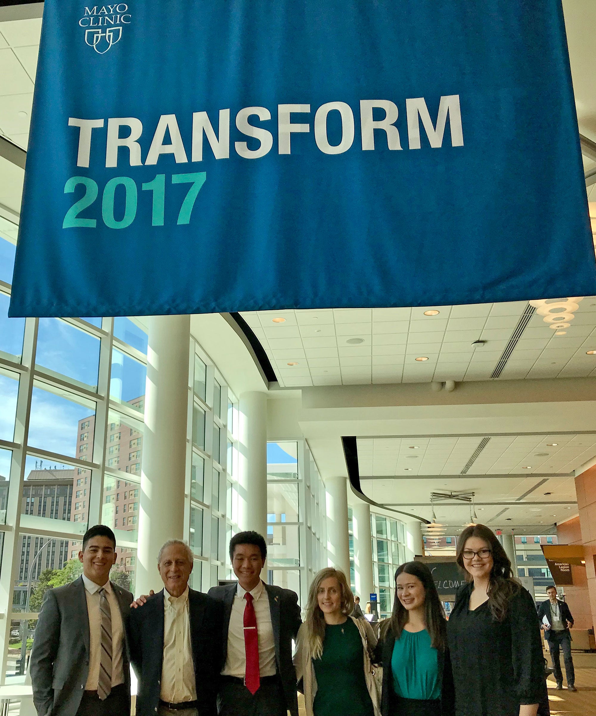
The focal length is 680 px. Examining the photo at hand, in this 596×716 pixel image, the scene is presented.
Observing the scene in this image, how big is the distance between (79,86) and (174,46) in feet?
1.17

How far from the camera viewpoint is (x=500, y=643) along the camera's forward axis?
9.14 feet

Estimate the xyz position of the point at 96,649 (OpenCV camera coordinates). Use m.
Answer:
(-0.94, 1.36, 3.17)

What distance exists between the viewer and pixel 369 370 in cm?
1314

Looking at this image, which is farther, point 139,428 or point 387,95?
point 139,428

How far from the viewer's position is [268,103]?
89.7 inches

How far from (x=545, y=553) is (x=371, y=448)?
8506mm

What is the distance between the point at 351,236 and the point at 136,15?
1.16 meters

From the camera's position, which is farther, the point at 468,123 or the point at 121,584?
the point at 121,584

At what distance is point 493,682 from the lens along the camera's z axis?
275 centimetres

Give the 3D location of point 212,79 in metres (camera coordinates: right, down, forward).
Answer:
(-0.29, -0.95, 2.33)

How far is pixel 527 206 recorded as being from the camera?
212 centimetres

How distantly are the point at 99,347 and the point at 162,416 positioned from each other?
1612 mm

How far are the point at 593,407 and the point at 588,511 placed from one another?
7629 millimetres

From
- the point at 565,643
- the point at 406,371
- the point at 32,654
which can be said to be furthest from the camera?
the point at 406,371

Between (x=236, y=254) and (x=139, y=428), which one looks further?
(x=139, y=428)

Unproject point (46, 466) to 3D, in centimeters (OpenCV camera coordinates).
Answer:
(-269, 116, 727)

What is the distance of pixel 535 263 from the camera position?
6.79 feet

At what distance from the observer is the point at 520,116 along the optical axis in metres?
2.20

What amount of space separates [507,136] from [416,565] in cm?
202

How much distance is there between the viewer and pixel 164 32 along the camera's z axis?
241 centimetres

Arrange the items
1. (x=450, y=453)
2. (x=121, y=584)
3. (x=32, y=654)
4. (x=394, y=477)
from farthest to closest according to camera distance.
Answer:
1. (x=394, y=477)
2. (x=450, y=453)
3. (x=121, y=584)
4. (x=32, y=654)

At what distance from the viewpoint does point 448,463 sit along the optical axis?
19422mm
